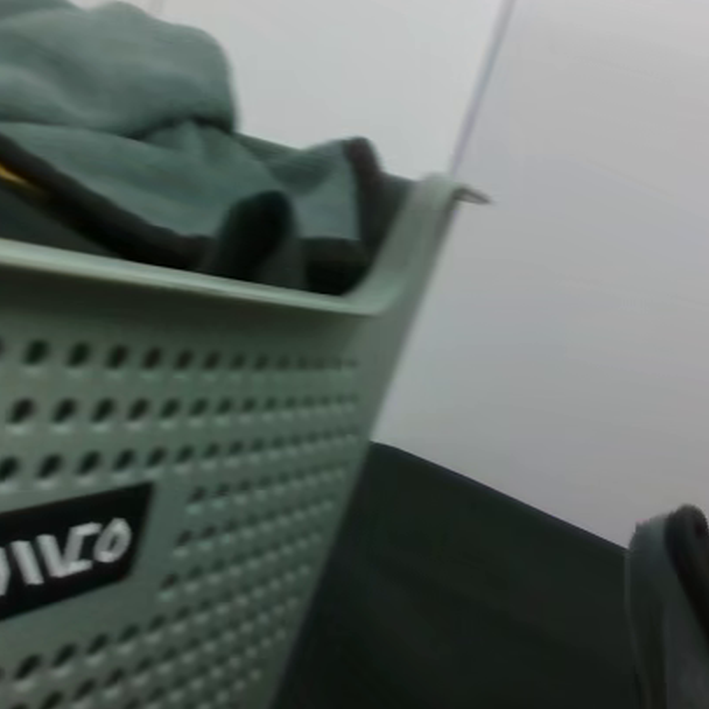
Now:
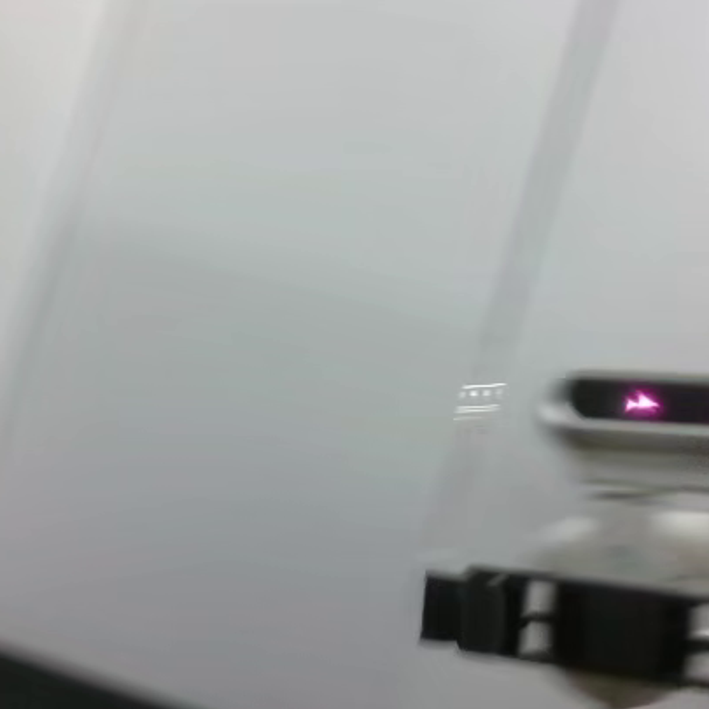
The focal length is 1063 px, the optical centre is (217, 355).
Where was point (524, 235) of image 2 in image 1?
out of view
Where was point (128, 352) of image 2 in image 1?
[658, 167]
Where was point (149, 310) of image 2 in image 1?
[690, 119]
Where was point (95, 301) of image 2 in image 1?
[624, 107]
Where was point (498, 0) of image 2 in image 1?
out of view
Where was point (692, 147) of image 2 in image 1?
out of view
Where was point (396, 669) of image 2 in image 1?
out of view
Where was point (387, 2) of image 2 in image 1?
out of view
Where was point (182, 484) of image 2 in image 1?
out of view
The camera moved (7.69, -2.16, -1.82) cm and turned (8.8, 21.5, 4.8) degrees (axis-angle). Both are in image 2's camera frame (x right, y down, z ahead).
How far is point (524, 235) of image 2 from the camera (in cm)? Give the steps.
Match in image 1: out of view, so can't triangulate
Depth by eye ≈ 86.5 cm
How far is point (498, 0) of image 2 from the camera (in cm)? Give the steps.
Match in image 1: out of view, so can't triangulate
Depth by eye ≈ 88.6 cm
